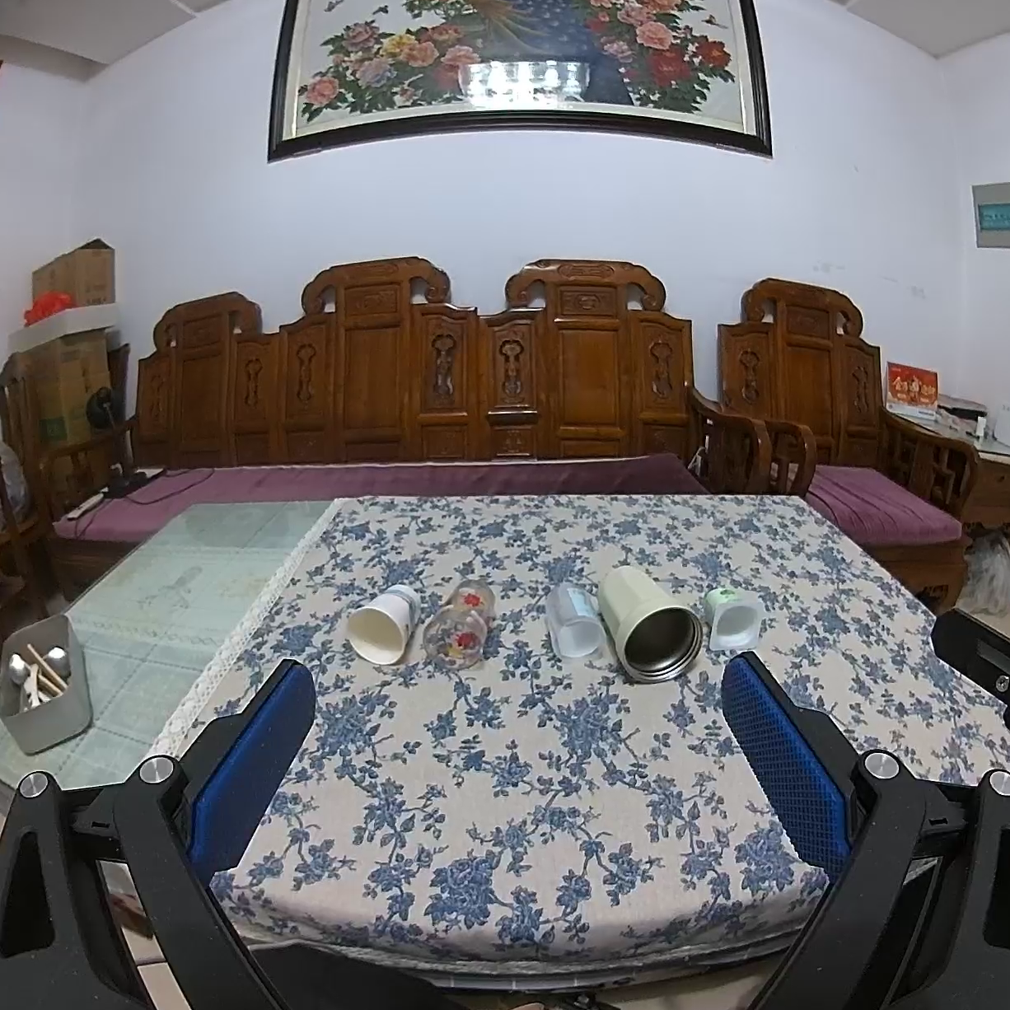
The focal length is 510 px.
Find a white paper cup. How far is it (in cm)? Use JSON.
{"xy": [380, 623], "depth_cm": 51.8}
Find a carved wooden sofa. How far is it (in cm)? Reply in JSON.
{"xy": [423, 387], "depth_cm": 158.4}
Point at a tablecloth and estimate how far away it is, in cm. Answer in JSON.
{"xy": [521, 822], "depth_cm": 35.0}
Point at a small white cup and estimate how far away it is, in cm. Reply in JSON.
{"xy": [732, 618], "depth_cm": 54.7}
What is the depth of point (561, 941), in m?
0.262
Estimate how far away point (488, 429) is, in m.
1.595
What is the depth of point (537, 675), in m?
0.520
